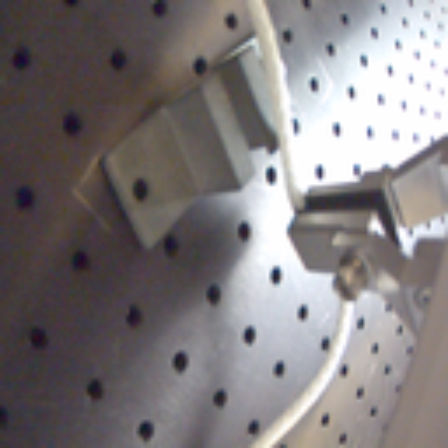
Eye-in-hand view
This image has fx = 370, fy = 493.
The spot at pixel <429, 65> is 0.0 inches above the table.
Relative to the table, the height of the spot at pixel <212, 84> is 1.1 inches.
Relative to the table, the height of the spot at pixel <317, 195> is 1.3 inches.
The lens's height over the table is 4.8 inches.
